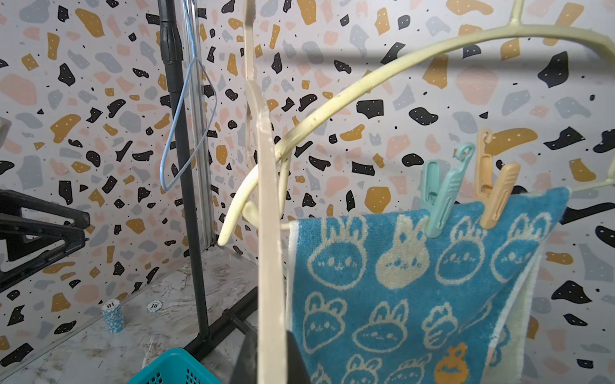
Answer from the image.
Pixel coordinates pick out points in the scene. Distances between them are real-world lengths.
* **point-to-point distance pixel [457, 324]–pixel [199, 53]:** 84.1 centimetres
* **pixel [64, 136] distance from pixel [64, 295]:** 38.7 centimetres
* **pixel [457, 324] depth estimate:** 29.6 centimetres
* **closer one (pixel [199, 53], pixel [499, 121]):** pixel [499, 121]
